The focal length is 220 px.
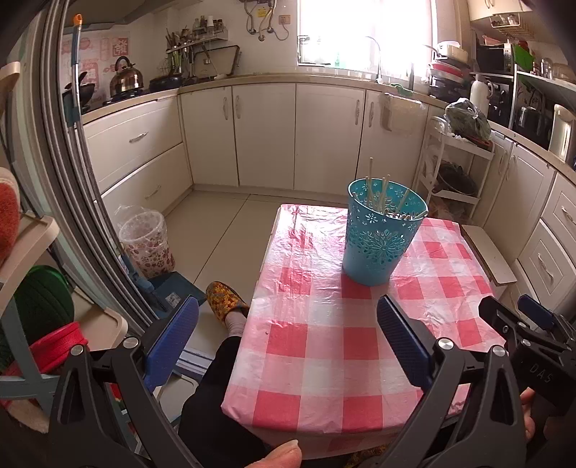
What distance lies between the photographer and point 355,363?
0.874 ft

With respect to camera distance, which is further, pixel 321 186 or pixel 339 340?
pixel 321 186

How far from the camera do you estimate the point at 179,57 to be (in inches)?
46.65

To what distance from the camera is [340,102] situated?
1.008 meters

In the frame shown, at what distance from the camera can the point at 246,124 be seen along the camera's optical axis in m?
1.176

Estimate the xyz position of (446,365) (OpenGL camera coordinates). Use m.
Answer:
(0.056, -0.046, -0.052)

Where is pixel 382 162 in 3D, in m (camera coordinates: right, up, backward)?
(0.560, 0.417, -1.158)

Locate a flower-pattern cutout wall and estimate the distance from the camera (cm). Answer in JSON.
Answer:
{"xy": [381, 237], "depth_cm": 30.2}

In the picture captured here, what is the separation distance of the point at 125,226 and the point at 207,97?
0.874 metres

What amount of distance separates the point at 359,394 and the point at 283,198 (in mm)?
1310

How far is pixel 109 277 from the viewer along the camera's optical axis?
1.220ft

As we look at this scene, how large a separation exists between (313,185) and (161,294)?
1.046m

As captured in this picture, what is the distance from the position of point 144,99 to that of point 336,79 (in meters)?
1.012

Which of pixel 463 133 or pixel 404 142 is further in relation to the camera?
pixel 404 142

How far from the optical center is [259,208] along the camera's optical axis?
1375 millimetres

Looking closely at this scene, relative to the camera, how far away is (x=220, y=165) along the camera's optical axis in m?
1.378

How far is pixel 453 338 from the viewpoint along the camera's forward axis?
0.271 meters

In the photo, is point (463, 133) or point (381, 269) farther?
point (463, 133)
